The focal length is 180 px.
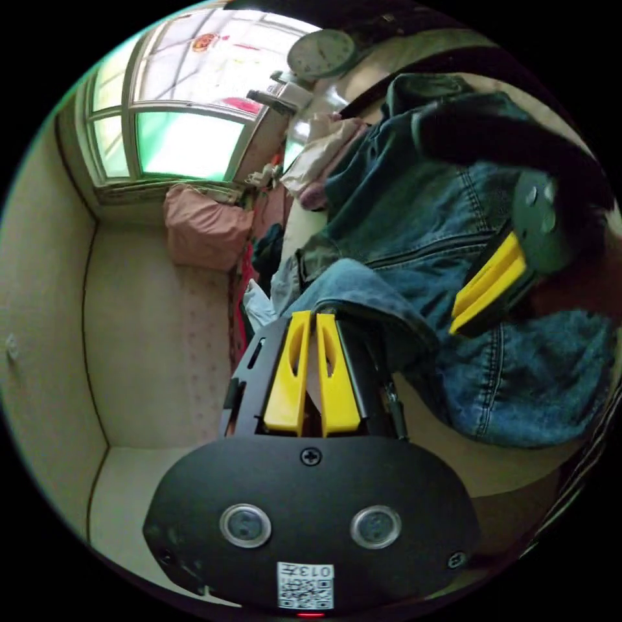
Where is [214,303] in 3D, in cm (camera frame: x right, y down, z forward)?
(-126.8, -16.5, 211.5)

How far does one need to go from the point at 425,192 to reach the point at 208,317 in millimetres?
2385

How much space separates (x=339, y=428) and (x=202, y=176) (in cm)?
217.9

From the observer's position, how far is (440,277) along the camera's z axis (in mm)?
208

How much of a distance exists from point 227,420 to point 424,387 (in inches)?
10.49

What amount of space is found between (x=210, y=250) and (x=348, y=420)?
1974 mm

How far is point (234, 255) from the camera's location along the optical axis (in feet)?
5.54

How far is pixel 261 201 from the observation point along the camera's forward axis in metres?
1.25

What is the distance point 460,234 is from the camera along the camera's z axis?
17.7 centimetres

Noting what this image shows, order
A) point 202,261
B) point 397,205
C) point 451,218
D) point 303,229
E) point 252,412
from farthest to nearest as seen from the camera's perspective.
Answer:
1. point 202,261
2. point 303,229
3. point 397,205
4. point 451,218
5. point 252,412

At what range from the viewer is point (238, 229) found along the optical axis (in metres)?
1.40

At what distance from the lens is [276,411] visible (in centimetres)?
6.5

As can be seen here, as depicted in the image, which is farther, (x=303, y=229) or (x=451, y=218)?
(x=303, y=229)

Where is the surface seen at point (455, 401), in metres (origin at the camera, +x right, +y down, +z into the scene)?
(0.191, 0.114, 0.184)

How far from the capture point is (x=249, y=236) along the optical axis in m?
1.44

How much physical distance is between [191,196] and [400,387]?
1.97m

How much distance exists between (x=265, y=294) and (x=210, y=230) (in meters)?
1.13

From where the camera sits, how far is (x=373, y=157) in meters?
0.28

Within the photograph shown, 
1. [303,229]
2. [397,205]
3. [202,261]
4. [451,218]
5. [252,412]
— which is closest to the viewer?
[252,412]

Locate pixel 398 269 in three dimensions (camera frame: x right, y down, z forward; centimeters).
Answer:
(13.9, -7.7, 27.1)

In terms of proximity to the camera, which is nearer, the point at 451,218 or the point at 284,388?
the point at 284,388

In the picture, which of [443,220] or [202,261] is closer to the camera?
[443,220]

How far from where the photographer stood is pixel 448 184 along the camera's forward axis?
0.589 feet
